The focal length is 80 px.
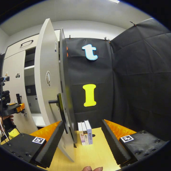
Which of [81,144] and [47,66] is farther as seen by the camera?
[81,144]

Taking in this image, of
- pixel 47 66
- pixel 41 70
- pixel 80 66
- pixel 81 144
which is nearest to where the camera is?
pixel 41 70

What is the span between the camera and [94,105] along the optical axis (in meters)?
0.81

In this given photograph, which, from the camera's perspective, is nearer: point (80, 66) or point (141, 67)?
point (141, 67)

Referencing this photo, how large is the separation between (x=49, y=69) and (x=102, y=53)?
837 mm

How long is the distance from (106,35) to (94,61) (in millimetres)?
647

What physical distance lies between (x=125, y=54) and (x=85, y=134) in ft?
2.83

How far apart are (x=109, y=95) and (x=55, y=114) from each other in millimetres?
751

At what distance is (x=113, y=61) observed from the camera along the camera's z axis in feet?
2.80

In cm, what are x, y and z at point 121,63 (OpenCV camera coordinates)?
(38.6, -25.9, 71.4)

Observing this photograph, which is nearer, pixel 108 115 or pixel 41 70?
pixel 41 70

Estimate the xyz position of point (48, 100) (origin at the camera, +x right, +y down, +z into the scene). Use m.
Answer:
(-0.086, 0.040, 0.158)

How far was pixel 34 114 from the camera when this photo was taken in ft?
1.72

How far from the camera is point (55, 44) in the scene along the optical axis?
277mm

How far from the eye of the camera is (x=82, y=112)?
0.79 m

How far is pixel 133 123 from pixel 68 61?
96.5 cm

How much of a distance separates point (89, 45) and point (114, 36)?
0.59m

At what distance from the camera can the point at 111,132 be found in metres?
0.09

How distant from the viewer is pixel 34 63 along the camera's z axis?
555 millimetres

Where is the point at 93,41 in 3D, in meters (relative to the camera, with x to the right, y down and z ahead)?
(0.121, -0.661, 0.860)

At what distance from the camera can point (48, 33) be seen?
0.16 metres

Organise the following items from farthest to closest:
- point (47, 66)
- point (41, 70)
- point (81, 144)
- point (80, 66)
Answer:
point (80, 66)
point (81, 144)
point (47, 66)
point (41, 70)

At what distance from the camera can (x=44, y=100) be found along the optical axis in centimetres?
13.5
